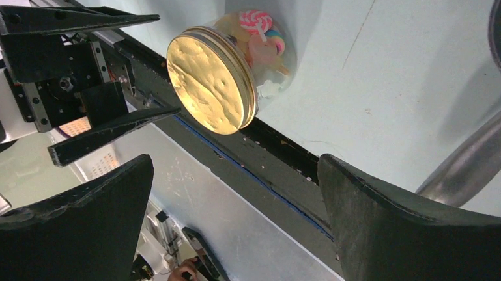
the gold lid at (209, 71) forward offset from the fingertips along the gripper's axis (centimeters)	7.0
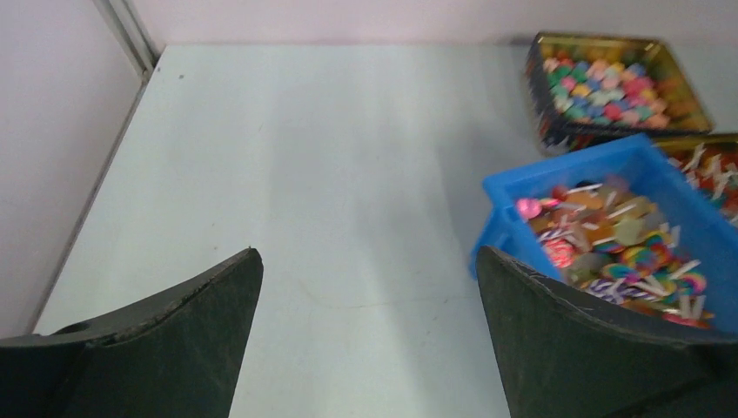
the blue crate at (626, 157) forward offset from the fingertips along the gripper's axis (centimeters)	15.0
